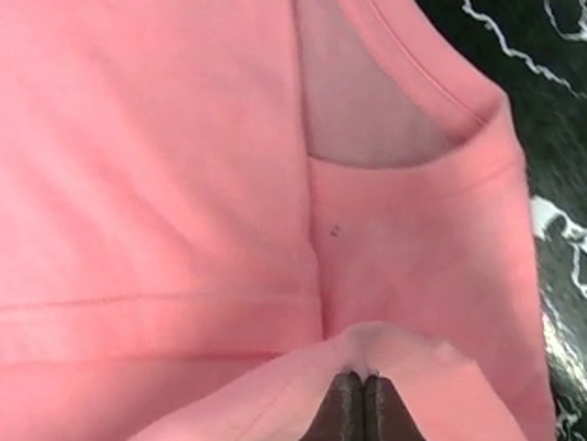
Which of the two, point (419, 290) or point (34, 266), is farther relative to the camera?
point (34, 266)

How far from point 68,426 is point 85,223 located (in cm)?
8.6

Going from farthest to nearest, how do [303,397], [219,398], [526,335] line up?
[526,335] > [219,398] > [303,397]

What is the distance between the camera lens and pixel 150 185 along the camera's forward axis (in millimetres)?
280

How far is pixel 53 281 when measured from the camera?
293mm

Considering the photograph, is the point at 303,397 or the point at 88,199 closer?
the point at 303,397

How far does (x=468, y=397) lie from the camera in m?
0.227

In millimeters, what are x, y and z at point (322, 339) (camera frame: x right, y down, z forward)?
(11, 45, 276)

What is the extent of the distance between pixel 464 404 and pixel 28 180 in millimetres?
182

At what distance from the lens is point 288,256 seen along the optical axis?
0.273 metres

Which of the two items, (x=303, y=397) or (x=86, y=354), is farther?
(x=86, y=354)

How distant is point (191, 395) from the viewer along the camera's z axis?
11.41 inches

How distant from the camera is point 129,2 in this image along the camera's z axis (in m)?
0.275

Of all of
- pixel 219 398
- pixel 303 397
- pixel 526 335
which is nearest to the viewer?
pixel 303 397

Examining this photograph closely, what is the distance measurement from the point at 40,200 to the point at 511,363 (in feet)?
0.618

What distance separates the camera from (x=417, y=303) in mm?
268

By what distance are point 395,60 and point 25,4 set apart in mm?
135

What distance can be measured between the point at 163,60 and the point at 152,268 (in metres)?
0.076

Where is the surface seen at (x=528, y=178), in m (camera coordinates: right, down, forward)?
(0.085, -0.015, 0.261)

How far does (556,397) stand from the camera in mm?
269

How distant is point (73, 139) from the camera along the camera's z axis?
0.286 metres

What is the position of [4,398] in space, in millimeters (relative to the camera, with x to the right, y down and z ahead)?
(-118, 74, 307)

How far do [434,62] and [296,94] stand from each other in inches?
1.97
